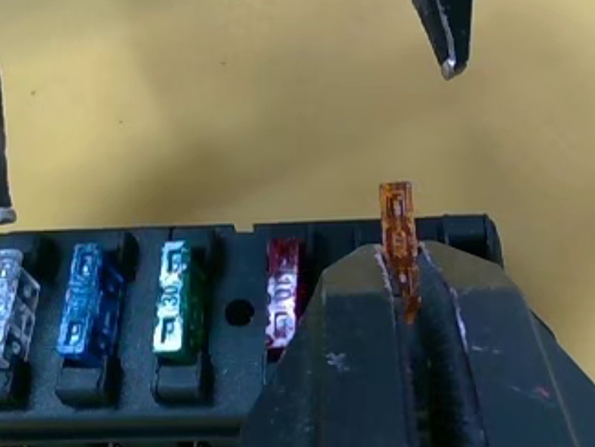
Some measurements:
The spot at (211, 118) sits 169 mm from the camera.
Of the spot at (542, 409) and the spot at (226, 242), the more distant from the viewpoint is the spot at (226, 242).
The camera sees the spot at (562, 132) at a depth of 158 mm.
The distance from the spot at (226, 81) to the spot at (542, 409) is 127 mm.
